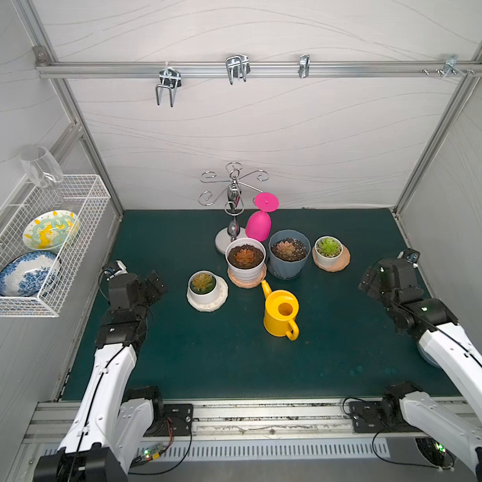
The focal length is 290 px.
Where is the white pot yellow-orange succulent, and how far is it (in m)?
(203, 285), 0.921 m
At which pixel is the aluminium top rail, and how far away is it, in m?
(73, 71), 0.803 m
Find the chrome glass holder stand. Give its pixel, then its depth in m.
(234, 206), 0.952 m
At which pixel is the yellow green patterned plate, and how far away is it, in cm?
(52, 229), 72.4 cm
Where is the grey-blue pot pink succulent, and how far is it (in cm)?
(288, 250), 98.0 cm
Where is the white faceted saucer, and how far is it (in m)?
(222, 295), 0.981 m
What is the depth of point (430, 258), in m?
1.096
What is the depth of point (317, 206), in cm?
125.8
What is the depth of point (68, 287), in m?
0.632
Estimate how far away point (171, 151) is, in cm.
105.6
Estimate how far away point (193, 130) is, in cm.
99.7
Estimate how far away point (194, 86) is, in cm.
88.8
